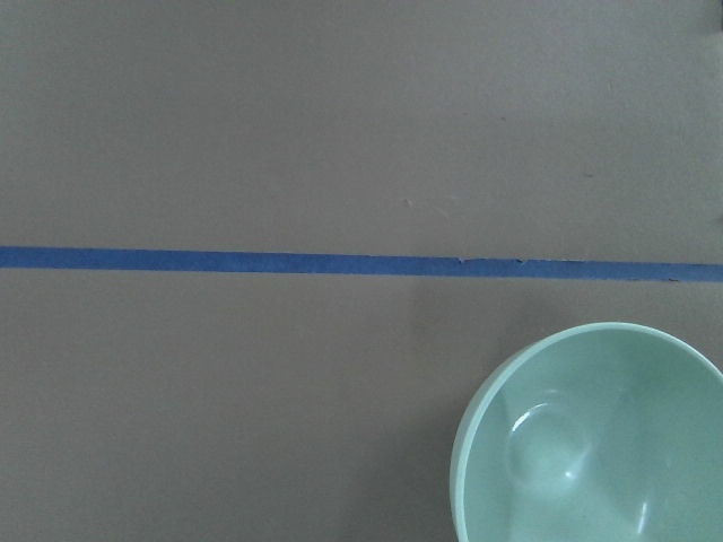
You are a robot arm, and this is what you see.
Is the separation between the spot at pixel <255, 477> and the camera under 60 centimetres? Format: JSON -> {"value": true}
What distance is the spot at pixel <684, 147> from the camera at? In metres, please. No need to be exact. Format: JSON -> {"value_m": 0.30}
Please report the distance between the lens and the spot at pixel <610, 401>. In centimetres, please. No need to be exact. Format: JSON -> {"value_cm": 25}
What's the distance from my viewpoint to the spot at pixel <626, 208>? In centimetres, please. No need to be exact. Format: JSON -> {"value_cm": 29}
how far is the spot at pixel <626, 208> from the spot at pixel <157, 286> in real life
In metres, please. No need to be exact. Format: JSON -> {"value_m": 0.25}
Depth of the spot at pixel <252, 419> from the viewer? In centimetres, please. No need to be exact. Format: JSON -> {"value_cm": 25}
